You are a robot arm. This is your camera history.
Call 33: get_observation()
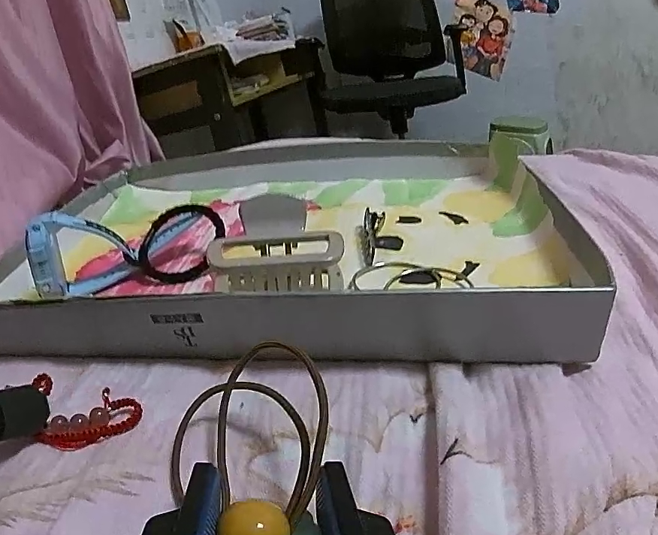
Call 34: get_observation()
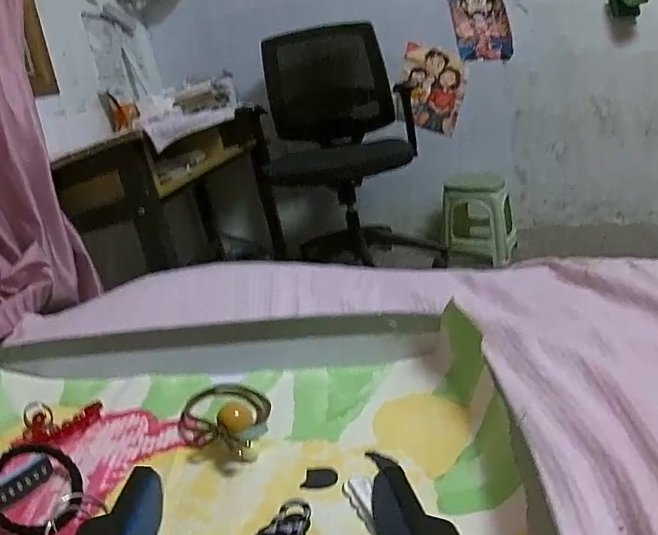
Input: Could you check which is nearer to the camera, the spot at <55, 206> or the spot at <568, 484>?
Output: spot at <568, 484>
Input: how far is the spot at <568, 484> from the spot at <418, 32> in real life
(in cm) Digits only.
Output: 189.4
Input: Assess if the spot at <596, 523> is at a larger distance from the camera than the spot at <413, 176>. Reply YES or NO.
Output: NO
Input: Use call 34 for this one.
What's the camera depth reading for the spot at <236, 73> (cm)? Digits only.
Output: 181.3
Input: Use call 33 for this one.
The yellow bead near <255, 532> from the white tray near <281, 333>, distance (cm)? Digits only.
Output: 9.3
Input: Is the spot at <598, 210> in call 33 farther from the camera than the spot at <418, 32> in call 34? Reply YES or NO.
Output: NO
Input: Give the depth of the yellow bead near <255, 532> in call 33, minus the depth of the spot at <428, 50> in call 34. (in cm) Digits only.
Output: -164.3
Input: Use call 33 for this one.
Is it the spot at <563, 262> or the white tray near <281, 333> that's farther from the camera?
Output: spot at <563, 262>
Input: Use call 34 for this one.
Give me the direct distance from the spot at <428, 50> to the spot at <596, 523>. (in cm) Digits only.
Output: 190.4
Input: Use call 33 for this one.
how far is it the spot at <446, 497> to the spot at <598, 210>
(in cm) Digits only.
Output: 27.6
